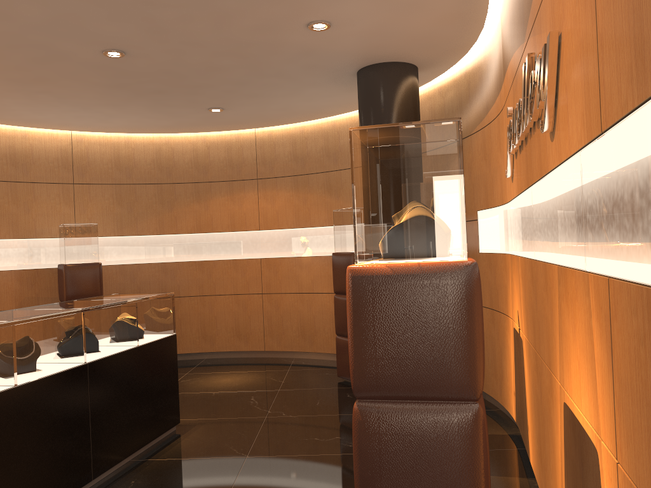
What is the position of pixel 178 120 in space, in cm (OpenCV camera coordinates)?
(-193, -162, 738)

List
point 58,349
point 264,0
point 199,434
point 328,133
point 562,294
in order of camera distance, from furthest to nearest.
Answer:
point 328,133
point 199,434
point 264,0
point 58,349
point 562,294

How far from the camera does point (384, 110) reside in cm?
539

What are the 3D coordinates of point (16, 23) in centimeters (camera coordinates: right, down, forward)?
(-227, -162, 415)

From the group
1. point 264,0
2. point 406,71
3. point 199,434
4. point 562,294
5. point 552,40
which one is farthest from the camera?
point 406,71

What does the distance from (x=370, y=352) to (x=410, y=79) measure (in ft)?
13.2

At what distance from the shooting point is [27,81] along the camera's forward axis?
550 cm

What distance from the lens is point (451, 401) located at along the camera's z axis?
77.4 inches

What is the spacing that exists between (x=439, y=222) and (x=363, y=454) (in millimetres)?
868

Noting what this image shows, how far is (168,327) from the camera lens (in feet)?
16.2

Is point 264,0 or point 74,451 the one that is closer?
point 74,451

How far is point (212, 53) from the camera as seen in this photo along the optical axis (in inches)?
194

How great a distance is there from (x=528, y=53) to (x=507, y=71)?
1449mm

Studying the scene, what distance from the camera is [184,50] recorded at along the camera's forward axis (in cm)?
485

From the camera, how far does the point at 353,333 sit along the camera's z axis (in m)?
2.02

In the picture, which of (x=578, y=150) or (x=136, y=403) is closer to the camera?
(x=578, y=150)

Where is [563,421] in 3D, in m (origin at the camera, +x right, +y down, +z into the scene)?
(1.01, 0.75, 2.39)

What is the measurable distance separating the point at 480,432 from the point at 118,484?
2935 mm

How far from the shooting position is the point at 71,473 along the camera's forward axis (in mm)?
3622

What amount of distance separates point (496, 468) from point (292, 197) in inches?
195

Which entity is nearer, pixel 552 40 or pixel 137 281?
pixel 552 40

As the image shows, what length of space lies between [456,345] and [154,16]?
11.2ft

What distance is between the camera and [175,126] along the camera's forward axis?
25.4 ft
